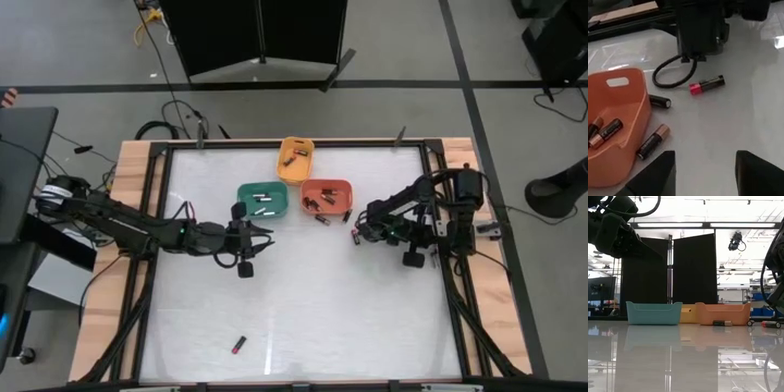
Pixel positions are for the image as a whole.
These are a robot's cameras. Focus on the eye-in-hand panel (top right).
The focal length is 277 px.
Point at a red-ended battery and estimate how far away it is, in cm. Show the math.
Location: (707, 85)
Edges: (689, 90), (723, 80)
Size in pixels = sqrt((723 - 689)^2 + (90 - 80)^2) = 35 px
Physical size: about 4.9 cm
Depth = focal length * physical size / size in pixels = 277 * 4.9 / 35 = 38.8 cm
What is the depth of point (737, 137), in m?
0.308
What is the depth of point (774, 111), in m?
0.322
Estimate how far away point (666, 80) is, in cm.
43.5
